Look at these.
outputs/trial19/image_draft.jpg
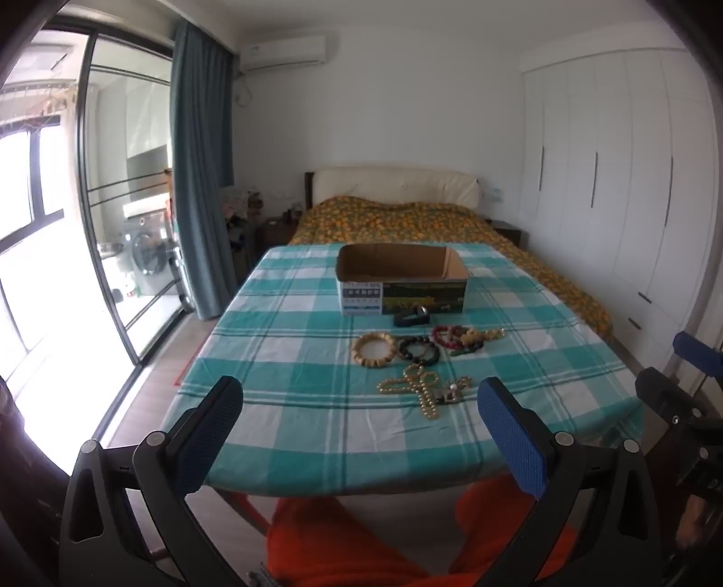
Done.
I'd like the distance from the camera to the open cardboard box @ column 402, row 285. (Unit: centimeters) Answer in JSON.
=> {"value_cm": 57}
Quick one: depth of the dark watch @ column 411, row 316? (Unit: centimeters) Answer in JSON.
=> {"value_cm": 59}
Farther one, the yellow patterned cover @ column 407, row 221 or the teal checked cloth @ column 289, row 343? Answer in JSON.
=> {"value": "yellow patterned cover"}
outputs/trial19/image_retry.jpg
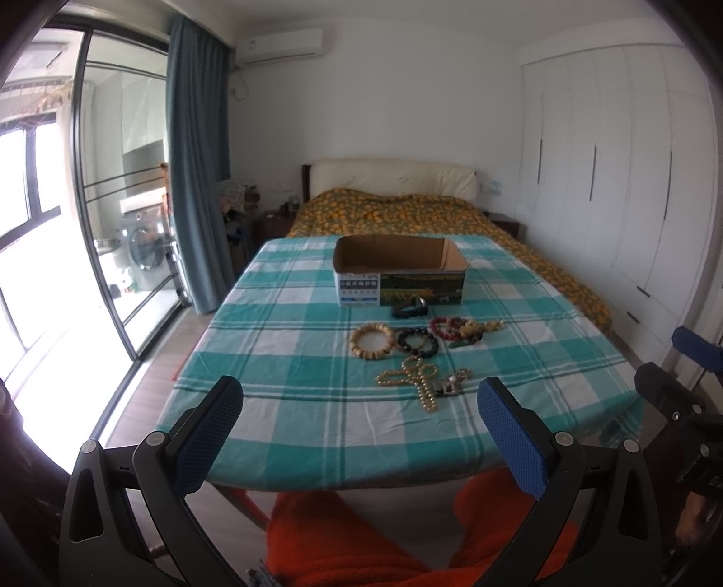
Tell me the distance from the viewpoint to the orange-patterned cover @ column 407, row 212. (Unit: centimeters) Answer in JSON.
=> {"value_cm": 234}
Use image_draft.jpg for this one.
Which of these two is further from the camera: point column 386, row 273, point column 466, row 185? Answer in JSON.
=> {"value": "point column 466, row 185"}
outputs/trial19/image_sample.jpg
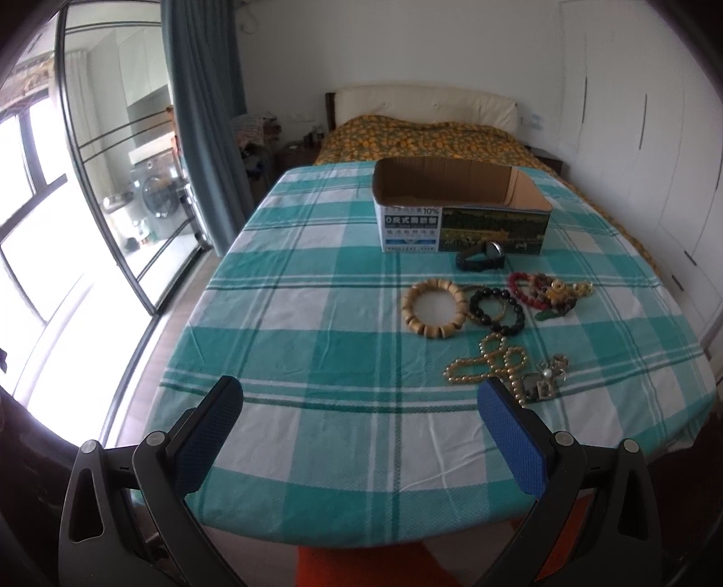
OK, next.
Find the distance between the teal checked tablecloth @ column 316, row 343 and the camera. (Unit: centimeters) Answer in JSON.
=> {"value_cm": 31}
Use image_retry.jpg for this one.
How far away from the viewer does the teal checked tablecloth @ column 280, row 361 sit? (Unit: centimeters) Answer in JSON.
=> {"value_cm": 45}
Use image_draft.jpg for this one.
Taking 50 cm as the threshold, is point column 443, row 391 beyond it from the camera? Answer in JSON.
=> {"value": false}
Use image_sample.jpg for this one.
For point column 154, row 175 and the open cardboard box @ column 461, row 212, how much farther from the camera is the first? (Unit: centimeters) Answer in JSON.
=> {"value_cm": 141}
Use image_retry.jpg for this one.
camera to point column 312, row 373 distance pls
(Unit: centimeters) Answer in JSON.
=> {"value_cm": 43}
